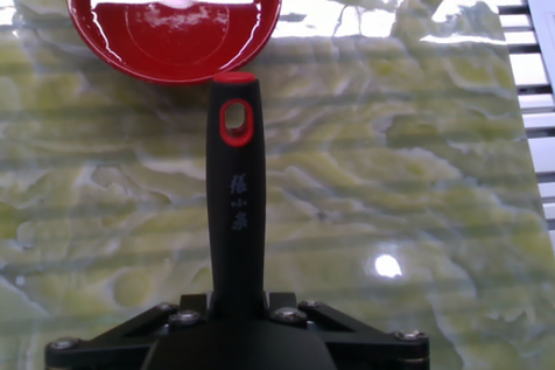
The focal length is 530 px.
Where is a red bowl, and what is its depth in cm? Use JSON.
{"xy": [173, 8], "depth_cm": 44.5}
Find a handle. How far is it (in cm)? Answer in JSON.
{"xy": [236, 146], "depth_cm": 14.1}
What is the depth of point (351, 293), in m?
0.405
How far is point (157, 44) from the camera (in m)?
0.435
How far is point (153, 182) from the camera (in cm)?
41.3
